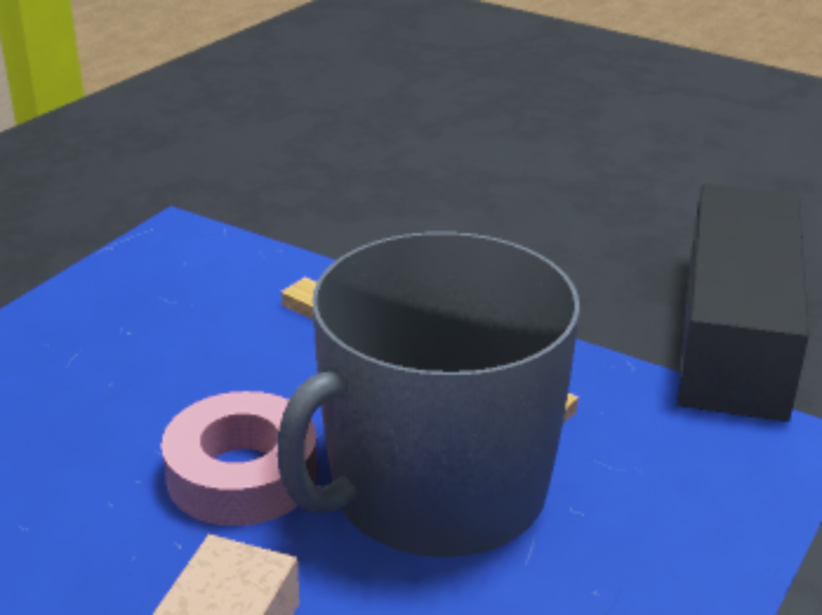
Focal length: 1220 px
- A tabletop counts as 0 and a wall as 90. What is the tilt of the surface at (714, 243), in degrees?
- about 0°
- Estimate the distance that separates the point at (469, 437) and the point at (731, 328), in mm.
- about 150 millimetres
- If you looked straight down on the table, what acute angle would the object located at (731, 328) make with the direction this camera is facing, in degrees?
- about 13°
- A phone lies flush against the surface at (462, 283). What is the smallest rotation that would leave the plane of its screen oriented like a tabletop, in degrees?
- about 88°
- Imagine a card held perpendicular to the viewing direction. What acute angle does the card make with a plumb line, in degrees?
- about 33°
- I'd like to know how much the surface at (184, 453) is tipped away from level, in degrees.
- about 0°
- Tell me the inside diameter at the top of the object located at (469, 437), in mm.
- about 95 millimetres
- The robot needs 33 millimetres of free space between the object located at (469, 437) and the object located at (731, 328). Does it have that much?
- yes
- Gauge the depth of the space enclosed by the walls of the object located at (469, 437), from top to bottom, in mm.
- about 81 millimetres
